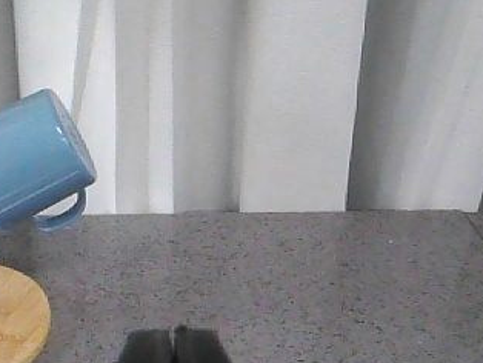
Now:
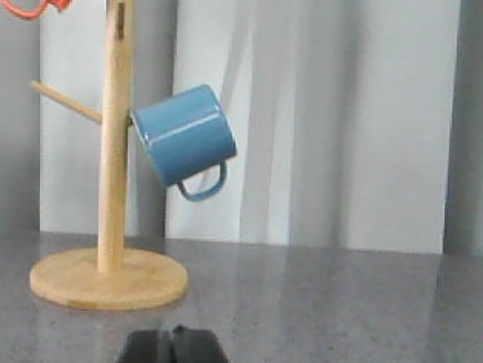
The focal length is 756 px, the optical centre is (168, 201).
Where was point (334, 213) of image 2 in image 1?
[226, 168]
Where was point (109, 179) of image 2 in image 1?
out of view
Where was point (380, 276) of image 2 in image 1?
[278, 266]
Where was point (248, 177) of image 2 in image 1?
[121, 138]
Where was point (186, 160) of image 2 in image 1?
[28, 203]
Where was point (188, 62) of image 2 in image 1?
[30, 5]
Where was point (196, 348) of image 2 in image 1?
on the gripper
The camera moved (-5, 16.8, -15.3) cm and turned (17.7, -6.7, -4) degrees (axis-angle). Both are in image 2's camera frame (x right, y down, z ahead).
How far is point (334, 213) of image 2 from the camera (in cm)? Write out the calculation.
Match in image 1: (226, 168)
Lens distortion: small
Without the rotation = (226, 168) rotated by (-17.7, 6.7, 4) degrees = (314, 416)
Disparity in y = 416 - 213 = 203 px
Pixels from centre = 416 - 201 = 215 px
Depth = (focal length * move down - pixels from centre * move ahead) / disparity = (756 * 16.8 - 215 * (-15.3)) / 203 = (12700.8 - (-3289.5)) / 203 = 15990.3 / 203 = 78.8 cm
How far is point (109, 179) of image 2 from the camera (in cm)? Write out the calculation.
Match in image 1: out of view, so can't triangulate
Estimated depth: about 61.8 cm
